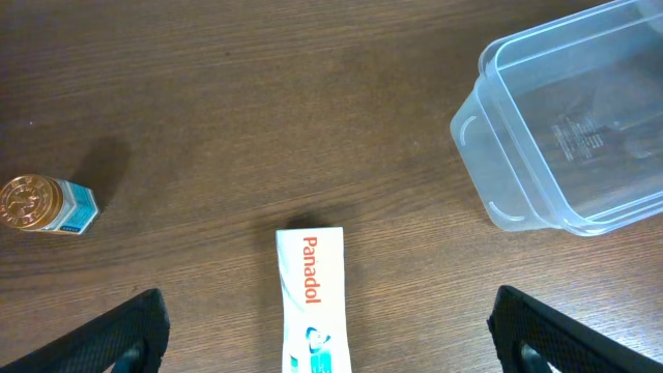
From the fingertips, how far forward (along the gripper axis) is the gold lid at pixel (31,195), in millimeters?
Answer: It's 134 mm.
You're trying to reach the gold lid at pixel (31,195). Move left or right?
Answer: Left, I think.
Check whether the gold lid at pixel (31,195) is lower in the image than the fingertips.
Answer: No.
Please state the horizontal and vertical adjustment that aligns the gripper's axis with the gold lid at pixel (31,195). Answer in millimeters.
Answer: It's 209 mm left and 34 mm down in the gripper's frame.
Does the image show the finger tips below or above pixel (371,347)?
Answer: The finger tips appear above pixel (371,347) in the image.
